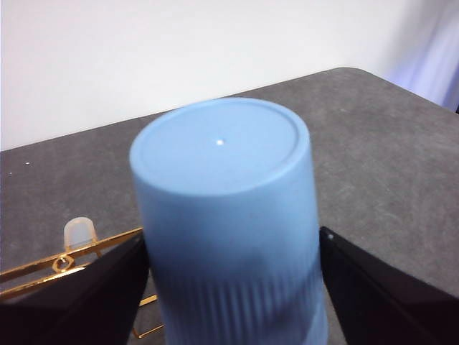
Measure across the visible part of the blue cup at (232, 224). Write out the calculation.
Real span ~ 5.6 cm
Opposite edges: (144, 233), (317, 217)
Apparent span = sqrt((317 - 144)**2 + (233 - 217)**2) = 174 px
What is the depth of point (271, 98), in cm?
70.5
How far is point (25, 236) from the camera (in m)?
0.41
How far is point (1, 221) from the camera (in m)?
0.43
